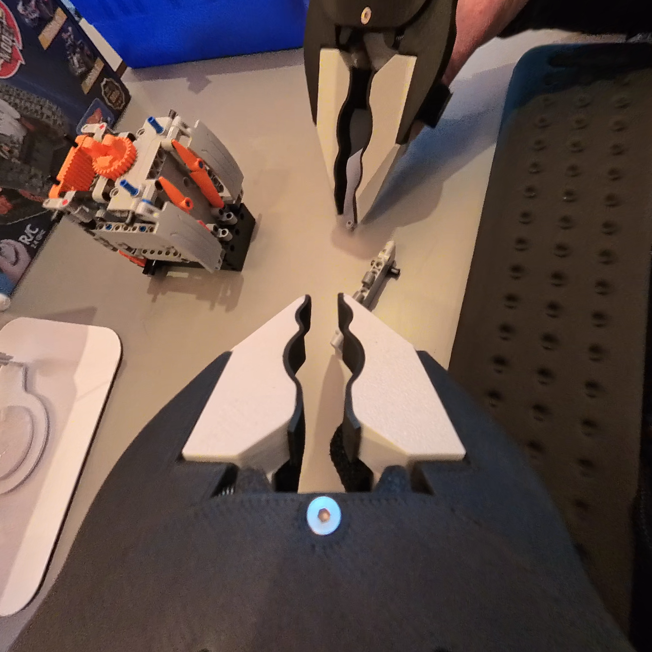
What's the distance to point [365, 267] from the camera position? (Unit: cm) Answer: 22.9 centimeters, roughly.
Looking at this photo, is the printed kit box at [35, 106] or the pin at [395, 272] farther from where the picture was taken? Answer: The printed kit box is deeper.
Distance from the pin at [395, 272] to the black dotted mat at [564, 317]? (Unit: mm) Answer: approx 110 millimeters
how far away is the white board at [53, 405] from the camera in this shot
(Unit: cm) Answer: I'd estimate 25.1 centimeters.
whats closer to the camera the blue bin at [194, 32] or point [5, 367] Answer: Point [5, 367] is nearer the lens.
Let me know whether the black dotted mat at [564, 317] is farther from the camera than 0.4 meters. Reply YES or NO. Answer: NO
